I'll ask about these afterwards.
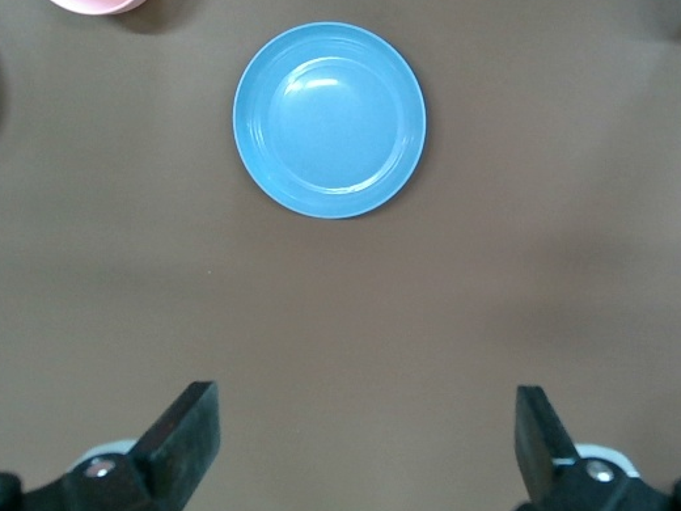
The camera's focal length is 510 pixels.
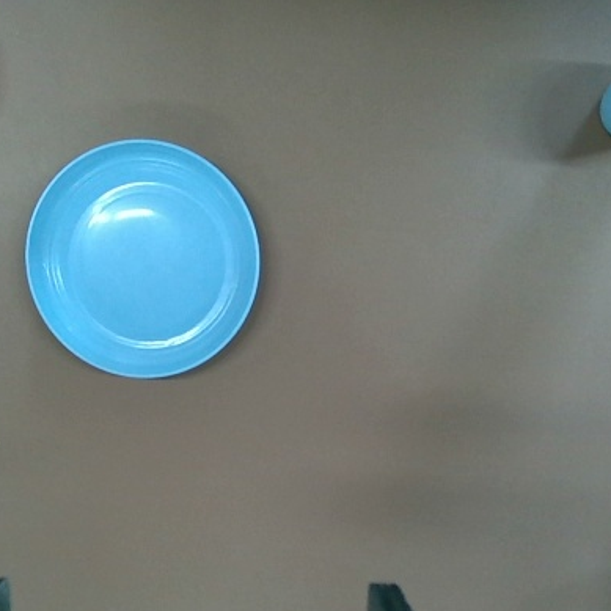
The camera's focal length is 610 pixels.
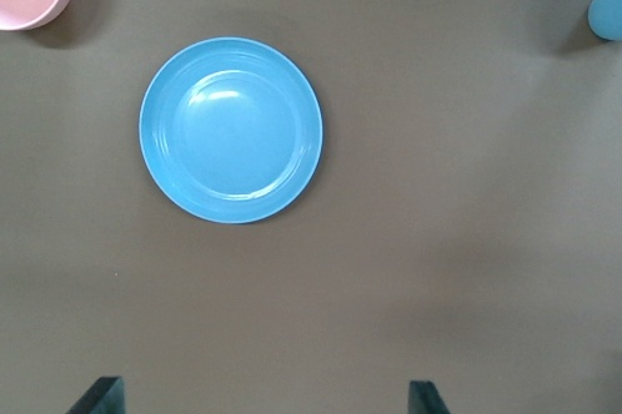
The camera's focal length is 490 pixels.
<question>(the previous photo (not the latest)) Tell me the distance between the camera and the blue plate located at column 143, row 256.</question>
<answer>Looks like 53.3 centimeters.</answer>
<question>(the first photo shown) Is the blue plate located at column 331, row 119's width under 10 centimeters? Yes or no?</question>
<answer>no</answer>
